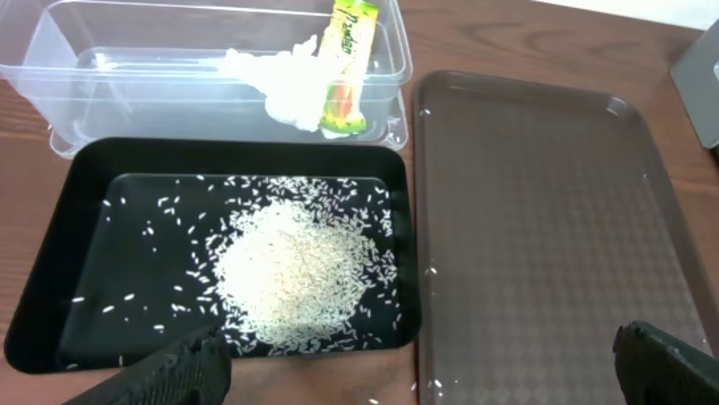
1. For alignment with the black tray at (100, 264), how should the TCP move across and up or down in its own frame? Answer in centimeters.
25 centimeters left, 13 centimeters down.
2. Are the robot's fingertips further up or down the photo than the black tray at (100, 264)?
Down.
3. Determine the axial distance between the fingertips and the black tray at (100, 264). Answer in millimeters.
Approximately 208 millimeters.
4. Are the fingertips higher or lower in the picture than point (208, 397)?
Higher.
